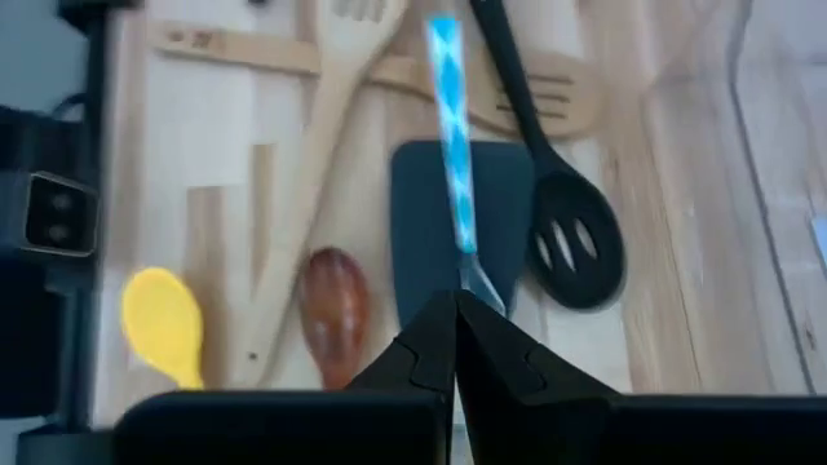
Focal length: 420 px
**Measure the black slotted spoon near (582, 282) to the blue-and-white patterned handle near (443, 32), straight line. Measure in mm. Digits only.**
153

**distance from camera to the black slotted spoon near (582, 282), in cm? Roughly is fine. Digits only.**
24

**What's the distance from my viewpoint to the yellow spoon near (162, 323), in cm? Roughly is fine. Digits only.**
24

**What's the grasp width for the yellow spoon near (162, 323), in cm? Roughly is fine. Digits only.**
5

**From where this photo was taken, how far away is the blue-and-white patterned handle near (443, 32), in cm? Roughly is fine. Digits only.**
21

